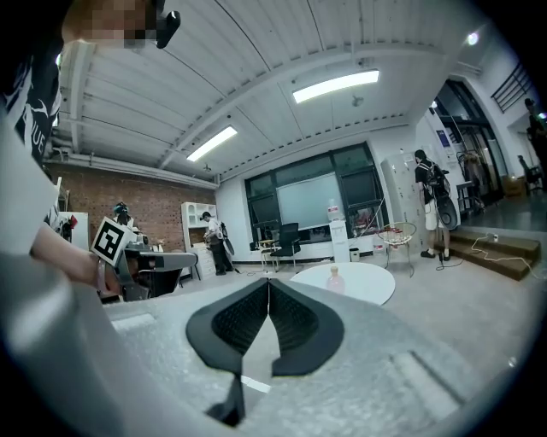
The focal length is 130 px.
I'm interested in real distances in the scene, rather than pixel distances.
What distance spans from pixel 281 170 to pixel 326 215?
5.645 ft

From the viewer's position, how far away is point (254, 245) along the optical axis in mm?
3561

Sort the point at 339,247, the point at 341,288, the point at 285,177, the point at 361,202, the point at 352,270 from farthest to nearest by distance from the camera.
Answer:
the point at 285,177 > the point at 361,202 > the point at 339,247 > the point at 352,270 > the point at 341,288

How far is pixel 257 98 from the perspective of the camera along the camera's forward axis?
5.002 feet

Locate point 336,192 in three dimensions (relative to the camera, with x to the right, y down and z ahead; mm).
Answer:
(1519, -544, 2868)

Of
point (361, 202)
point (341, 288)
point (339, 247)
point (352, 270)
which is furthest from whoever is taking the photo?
point (361, 202)

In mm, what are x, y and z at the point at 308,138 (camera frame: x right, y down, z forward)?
(838, -1801, 2721)

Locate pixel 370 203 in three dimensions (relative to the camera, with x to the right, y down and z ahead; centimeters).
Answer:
(220.0, -26.4, 249.2)

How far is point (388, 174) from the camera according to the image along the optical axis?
1.854m

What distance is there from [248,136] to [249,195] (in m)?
1.783

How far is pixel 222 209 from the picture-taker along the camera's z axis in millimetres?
3862

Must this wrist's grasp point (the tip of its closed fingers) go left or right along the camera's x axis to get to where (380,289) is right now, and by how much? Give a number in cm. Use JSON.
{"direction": "right", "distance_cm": 43.4}

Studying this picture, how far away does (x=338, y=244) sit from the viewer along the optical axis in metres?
2.268

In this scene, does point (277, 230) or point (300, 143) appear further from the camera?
point (277, 230)

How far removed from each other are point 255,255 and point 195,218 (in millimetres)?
1816

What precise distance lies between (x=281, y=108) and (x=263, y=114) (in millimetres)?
319

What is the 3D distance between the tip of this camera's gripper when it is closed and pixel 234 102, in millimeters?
2045

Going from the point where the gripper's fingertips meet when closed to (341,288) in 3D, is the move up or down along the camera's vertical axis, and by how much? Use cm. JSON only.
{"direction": "down", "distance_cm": 22.6}

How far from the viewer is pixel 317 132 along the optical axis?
2.540 metres

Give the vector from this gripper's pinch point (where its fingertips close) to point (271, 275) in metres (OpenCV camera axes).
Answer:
(-0.012, 1.095, 2.232)

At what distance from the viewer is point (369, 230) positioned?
2524 millimetres

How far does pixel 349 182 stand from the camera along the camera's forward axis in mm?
2710

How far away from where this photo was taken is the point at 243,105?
5.263 feet

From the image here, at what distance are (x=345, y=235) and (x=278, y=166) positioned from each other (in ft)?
7.931

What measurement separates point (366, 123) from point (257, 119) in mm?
2373

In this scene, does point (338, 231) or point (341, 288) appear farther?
point (338, 231)

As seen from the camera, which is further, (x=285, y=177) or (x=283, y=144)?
(x=285, y=177)
